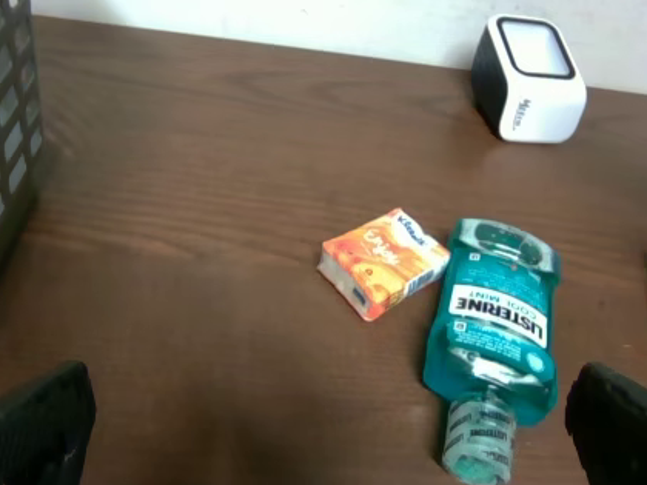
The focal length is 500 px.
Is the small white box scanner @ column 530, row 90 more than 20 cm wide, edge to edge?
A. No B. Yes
A.
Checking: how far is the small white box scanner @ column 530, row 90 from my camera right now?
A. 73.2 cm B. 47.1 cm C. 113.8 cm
B.
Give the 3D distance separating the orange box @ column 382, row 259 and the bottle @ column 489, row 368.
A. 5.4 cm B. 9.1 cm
B.
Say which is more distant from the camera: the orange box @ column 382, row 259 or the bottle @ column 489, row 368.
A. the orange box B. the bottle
A.
